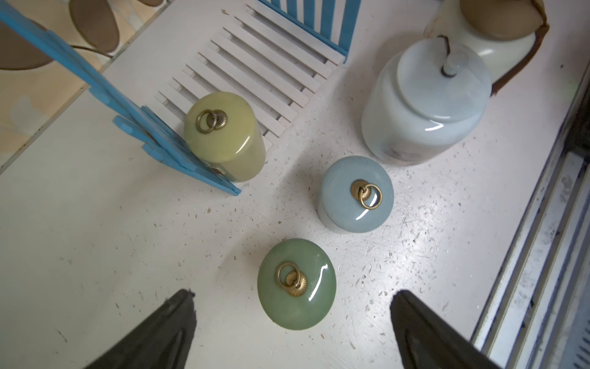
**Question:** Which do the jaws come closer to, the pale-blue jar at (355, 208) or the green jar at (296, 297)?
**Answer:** green jar

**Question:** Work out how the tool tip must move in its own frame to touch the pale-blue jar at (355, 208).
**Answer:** right 6.3 cm, down 2.9 cm, forward 11.6 cm

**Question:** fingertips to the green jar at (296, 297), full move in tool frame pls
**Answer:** right 0.1 cm, down 9.0 cm, forward 6.6 cm

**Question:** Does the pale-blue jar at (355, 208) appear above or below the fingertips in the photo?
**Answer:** above

